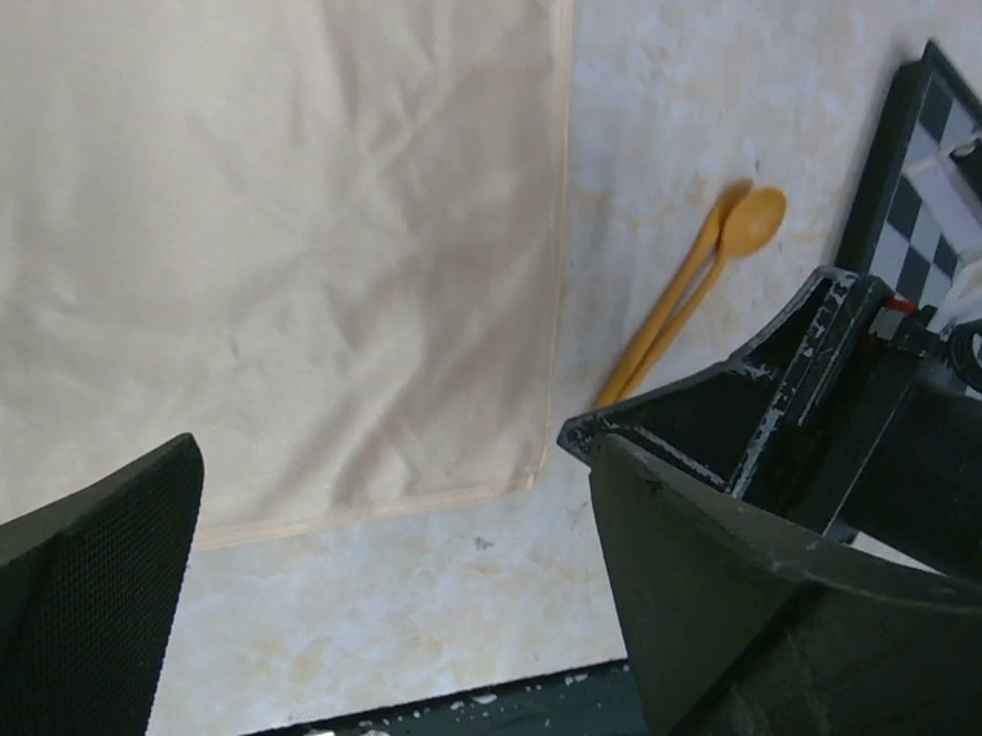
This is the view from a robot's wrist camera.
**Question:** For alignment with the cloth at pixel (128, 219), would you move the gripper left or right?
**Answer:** left

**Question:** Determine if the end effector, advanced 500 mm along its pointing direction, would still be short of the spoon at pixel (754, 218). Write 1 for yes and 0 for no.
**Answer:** 0

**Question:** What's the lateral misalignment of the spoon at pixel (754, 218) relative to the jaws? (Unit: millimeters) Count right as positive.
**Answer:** 209

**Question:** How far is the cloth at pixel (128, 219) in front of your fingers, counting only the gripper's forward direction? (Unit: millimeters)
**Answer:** 112

